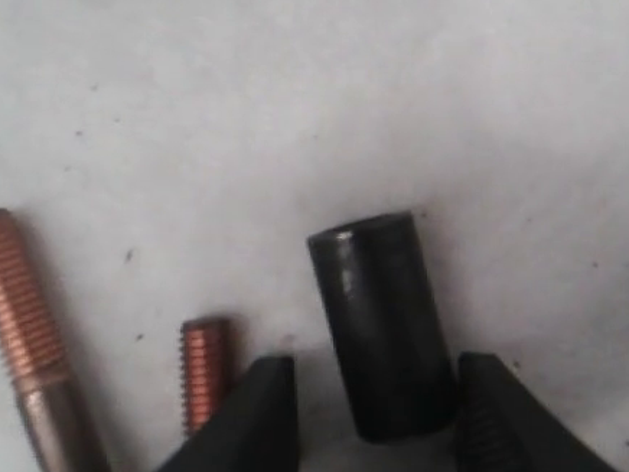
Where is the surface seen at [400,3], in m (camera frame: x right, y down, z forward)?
(0.014, -0.039, 0.118)

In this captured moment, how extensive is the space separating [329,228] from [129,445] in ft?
0.16

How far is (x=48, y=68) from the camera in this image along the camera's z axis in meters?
0.12

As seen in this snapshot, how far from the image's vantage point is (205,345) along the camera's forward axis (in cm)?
11.4

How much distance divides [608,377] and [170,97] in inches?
3.50

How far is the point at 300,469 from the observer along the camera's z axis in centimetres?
12.3

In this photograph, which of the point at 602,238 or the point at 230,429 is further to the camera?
the point at 602,238

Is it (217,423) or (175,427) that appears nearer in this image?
(217,423)

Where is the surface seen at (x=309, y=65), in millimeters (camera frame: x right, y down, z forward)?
(-1, -28, 118)

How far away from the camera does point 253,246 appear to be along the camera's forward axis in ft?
0.40

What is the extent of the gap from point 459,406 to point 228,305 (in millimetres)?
41

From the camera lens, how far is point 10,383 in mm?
122

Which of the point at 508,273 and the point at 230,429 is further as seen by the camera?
the point at 508,273

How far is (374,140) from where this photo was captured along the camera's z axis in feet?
0.39

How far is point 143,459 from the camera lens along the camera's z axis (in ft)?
0.40

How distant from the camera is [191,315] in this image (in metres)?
0.12

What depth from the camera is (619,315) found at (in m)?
0.12

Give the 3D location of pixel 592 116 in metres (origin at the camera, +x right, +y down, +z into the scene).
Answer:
(0.048, -0.021, 0.120)

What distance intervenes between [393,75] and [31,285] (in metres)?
0.07

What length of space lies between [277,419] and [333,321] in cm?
1.7

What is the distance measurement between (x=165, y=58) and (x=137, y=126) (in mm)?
12
